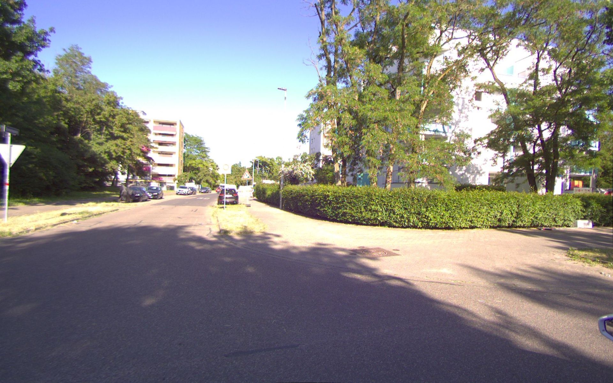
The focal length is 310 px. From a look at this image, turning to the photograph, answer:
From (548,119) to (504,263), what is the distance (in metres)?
18.1

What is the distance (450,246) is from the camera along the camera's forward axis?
9.04 meters

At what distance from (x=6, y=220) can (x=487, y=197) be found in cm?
1807

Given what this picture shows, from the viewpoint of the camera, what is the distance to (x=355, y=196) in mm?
13210

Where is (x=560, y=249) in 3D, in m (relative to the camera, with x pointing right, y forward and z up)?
(7.05, 8.80, -1.51)

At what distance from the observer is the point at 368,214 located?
1294 cm

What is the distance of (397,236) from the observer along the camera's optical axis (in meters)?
10.4

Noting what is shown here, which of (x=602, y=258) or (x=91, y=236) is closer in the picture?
(x=602, y=258)

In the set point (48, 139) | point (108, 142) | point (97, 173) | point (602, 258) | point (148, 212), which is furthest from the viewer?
point (97, 173)

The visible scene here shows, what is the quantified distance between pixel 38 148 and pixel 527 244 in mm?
31560

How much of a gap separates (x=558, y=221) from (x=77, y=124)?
47876mm

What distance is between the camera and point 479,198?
1257 centimetres

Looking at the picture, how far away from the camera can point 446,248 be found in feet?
28.7

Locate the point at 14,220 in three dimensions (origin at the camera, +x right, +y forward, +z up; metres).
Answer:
(-10.74, 11.46, -0.92)

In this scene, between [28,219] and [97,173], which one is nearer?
[28,219]

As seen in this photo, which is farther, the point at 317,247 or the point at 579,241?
the point at 579,241

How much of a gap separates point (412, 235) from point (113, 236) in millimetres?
9531

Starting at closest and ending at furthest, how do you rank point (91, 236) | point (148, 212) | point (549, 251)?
point (549, 251)
point (91, 236)
point (148, 212)

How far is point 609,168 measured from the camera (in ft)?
150

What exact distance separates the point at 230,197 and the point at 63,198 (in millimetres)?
12461

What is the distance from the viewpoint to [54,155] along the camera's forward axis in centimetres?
2476

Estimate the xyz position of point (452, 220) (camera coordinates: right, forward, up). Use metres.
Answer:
(5.62, 12.29, -1.01)

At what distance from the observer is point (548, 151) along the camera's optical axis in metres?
20.6
